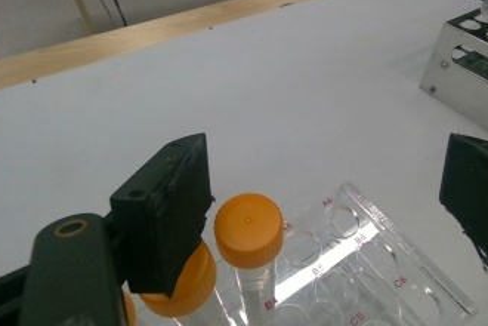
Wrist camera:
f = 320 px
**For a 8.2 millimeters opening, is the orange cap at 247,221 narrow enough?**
No.

